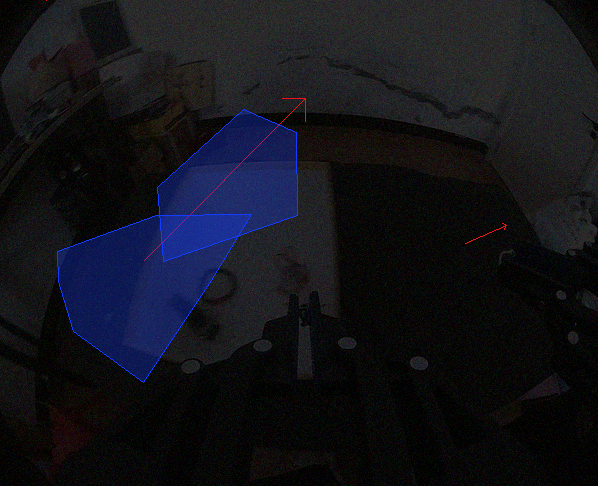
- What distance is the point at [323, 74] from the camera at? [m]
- Somewhere near 1.194 metres.
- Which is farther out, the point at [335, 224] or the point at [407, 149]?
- Looks like the point at [407, 149].
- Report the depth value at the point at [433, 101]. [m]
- 1.227 metres.
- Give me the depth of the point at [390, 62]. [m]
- Depth: 1.067 metres.
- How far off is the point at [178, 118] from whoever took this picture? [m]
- Looks like 1.070 metres.
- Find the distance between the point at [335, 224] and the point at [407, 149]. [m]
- About 1.327 metres apart.
